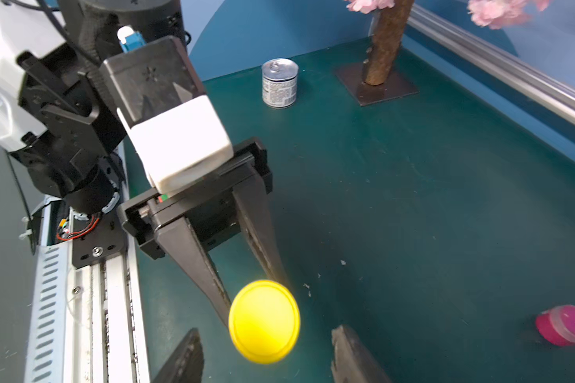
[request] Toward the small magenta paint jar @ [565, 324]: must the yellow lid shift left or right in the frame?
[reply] right
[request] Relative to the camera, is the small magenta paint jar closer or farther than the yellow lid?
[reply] farther
